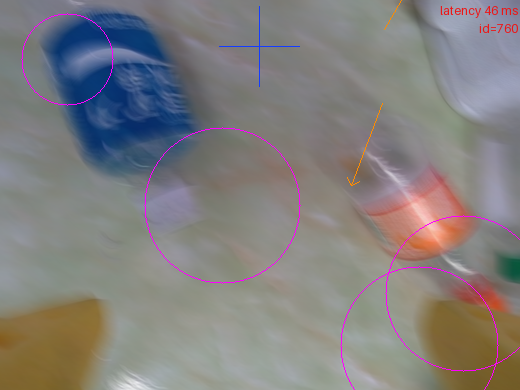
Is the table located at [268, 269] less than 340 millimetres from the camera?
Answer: yes
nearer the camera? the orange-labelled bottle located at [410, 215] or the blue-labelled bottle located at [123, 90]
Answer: the blue-labelled bottle
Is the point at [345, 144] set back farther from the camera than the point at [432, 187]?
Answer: yes
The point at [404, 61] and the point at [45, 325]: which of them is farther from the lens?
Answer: the point at [404, 61]
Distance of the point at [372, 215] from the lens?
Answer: 210 millimetres
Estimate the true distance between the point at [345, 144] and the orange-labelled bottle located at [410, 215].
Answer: 78 millimetres
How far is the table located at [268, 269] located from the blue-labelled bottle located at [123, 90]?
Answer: 144 millimetres
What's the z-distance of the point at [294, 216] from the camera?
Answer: 233 millimetres
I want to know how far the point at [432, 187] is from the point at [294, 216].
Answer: 92 millimetres
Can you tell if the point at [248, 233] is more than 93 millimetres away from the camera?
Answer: yes
